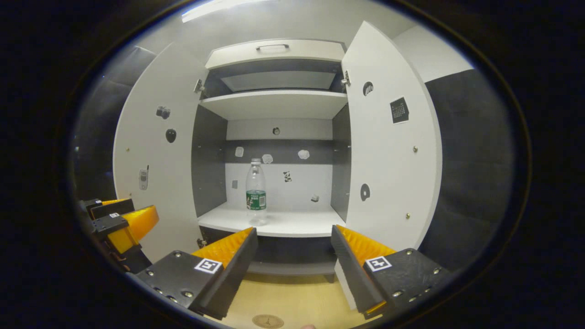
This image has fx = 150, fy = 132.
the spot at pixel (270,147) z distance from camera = 64.2 cm.
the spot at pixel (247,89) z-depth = 60.1 cm.
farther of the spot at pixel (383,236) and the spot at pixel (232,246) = The spot at pixel (383,236).
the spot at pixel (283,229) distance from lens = 39.7 cm.
